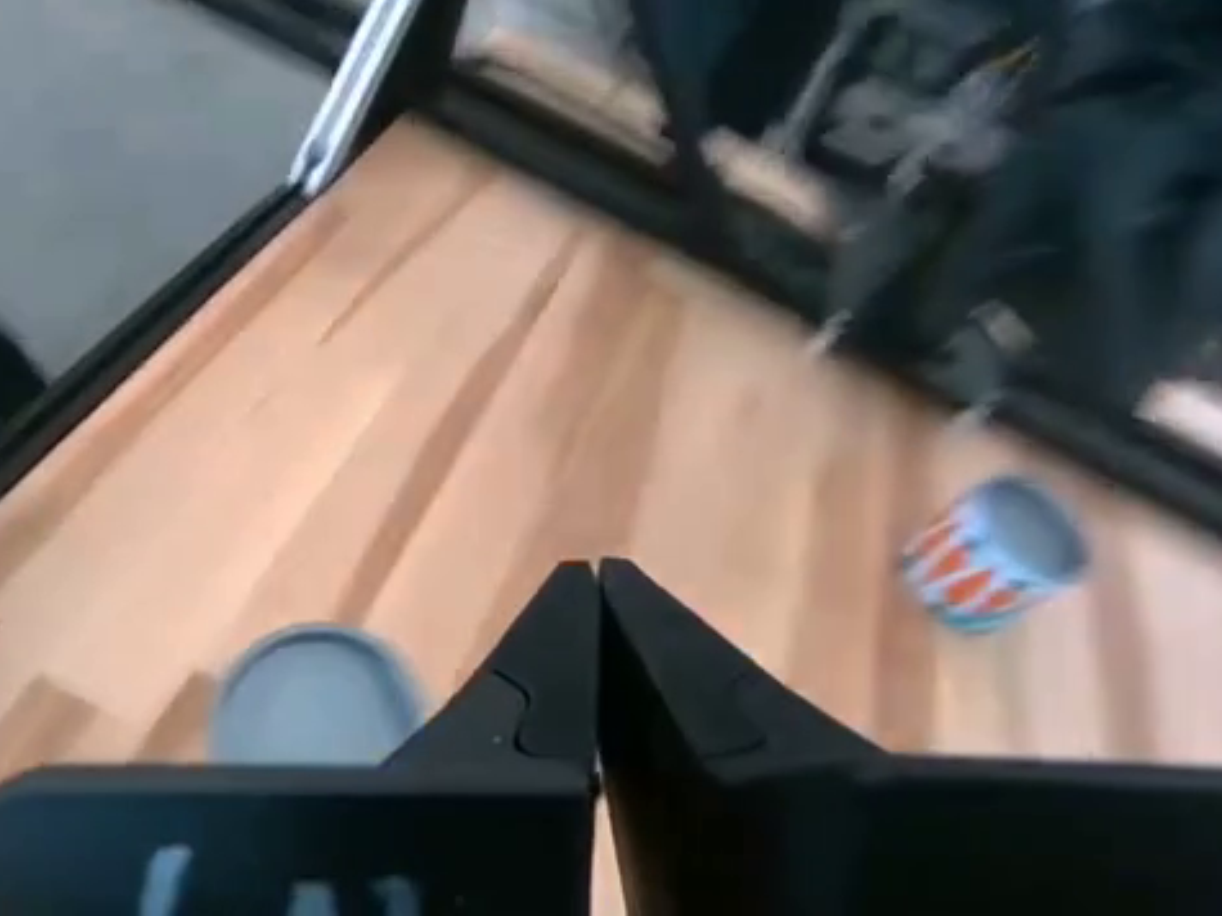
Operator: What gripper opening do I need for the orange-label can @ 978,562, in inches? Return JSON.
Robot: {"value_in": 2.3}
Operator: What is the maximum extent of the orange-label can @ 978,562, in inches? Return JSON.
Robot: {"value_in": 3.3}
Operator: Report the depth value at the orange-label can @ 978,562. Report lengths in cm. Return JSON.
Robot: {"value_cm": 40.5}
